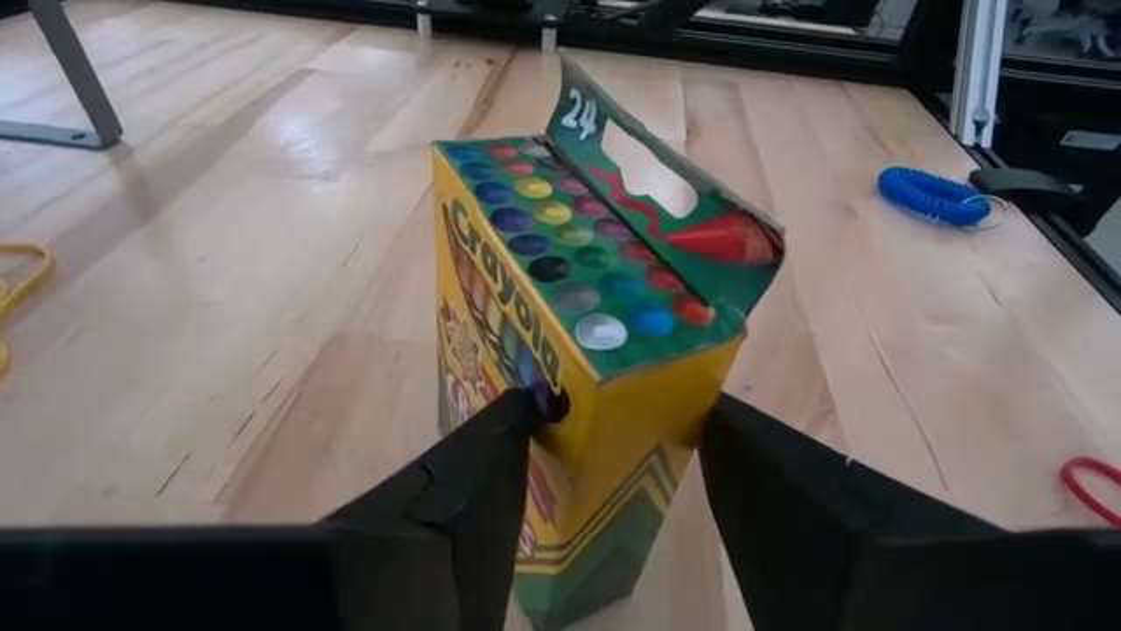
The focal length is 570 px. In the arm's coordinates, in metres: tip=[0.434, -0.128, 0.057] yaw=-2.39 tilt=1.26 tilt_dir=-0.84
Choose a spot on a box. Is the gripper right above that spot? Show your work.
Box: pixel (601, 288)
Spot straight below the gripper: (617, 419)
Gap right in the picture: about -0.006 m
Gap up in the picture: about 0.001 m
Picture right, in the arm's axes = (cos(yaw), sin(yaw)) = (cos(-2.39), sin(-2.39)) = (-0.731, -0.683)
Picture up, in the arm's axes = (-sin(yaw), cos(yaw)) = (0.683, -0.731)
Move = gap right * picture right + gap up * picture up = -0.006 * (-0.731, -0.683) + 0.001 * (0.683, -0.731) = (0.005, 0.003) m
New position = tip + move = (0.434, -0.128) + (0.005, 0.003) = (0.439, -0.125) m
Length of the move = sqrt(0.005^2 + 0.003^2) = 0.006 m
Lined up (within 0.02 m)? 0.006 < 0.02, so yes
